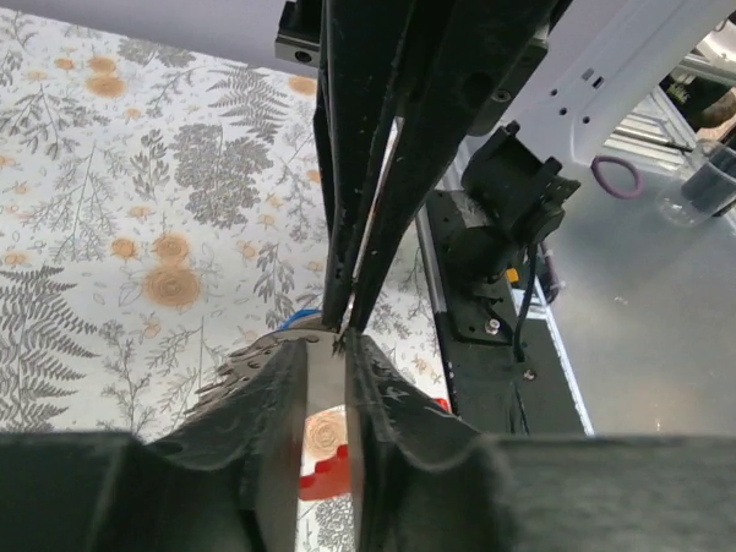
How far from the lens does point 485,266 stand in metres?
0.513

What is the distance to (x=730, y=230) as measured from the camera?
2.582ft

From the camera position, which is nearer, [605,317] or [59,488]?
[59,488]

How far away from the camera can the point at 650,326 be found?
58.9 centimetres

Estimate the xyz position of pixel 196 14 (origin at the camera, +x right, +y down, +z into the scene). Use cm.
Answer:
(-21.3, -32.4, 63.6)

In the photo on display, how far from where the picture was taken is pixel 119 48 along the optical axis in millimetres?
603

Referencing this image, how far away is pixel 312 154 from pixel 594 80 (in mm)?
297

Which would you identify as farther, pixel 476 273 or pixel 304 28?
pixel 476 273

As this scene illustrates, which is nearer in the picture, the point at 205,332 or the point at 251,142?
the point at 205,332

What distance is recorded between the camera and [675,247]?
709 mm

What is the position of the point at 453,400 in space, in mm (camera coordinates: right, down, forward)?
(71, 105, 446)

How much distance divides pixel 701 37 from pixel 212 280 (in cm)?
40.3

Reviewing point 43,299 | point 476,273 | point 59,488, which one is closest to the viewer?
point 59,488

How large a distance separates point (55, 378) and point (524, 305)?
1.237 ft

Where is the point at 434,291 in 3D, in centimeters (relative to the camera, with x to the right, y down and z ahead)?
(6.3, 1.6, 51.7)

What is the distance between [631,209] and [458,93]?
0.698m

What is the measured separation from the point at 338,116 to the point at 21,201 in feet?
1.361

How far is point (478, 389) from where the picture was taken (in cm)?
45.7

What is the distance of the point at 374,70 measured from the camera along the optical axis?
12.1 centimetres

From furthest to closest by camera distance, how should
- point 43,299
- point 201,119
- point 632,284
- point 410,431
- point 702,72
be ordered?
point 702,72 > point 632,284 > point 201,119 > point 43,299 > point 410,431

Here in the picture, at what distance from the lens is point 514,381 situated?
474 millimetres

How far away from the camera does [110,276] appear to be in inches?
16.14

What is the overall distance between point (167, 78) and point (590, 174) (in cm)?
57.7
